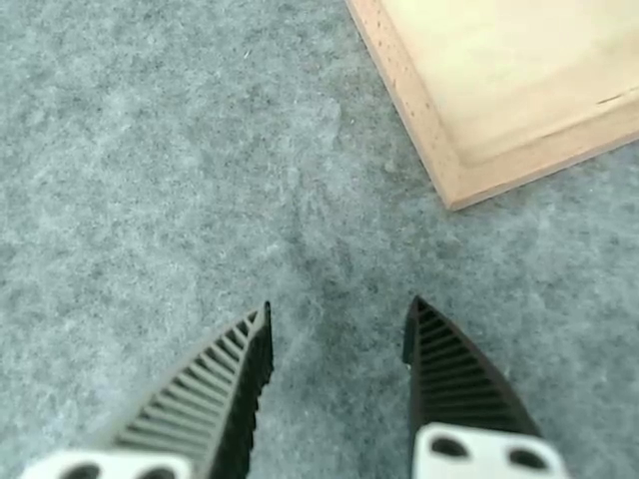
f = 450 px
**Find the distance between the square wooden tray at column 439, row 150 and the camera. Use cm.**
15.2 centimeters

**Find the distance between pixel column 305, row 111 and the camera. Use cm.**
17.0 centimeters

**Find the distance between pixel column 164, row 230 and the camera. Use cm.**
16.7 centimeters

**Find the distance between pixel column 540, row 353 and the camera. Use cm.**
14.0 centimeters

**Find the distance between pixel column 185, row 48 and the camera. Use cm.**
18.4 centimeters

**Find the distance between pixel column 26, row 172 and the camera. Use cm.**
17.9 centimeters

